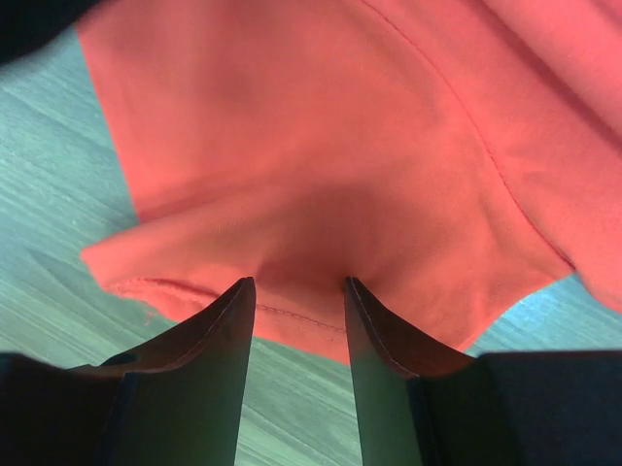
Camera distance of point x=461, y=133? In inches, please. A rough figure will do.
about 4 inches
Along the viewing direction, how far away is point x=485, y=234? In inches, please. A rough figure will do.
about 5 inches
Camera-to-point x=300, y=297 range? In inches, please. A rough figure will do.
about 6 inches
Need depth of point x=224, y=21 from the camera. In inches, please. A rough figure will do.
about 5 inches
